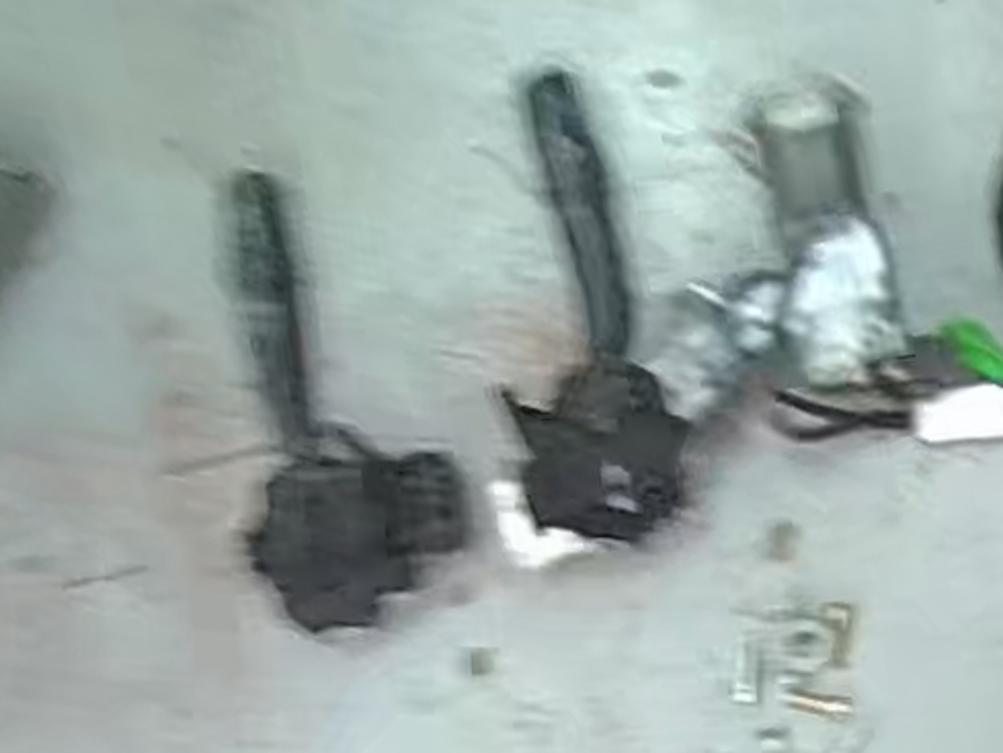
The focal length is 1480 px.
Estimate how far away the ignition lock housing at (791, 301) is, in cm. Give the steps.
Edge pixels: (804, 84), (804, 390)
Actual size ≈ 12.2 cm
Size in pixels = 390 - 84 = 306 px
Distance from the camera = focal length · actual size / size in pixels = 1480 · 12.2 / 306 = 59.0 cm
